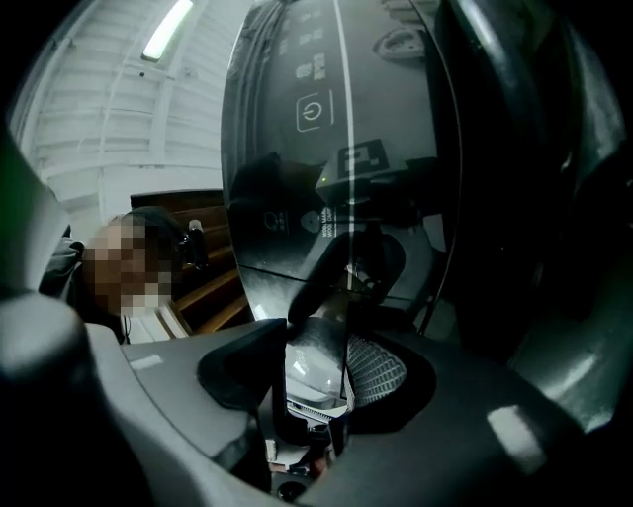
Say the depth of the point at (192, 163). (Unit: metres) 1.110
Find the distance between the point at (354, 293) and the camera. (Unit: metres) 0.074
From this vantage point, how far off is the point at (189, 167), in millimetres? 1098
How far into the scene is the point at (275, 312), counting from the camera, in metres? 0.104
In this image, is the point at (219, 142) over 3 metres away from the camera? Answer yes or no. no
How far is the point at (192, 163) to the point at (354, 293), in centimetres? 186.0
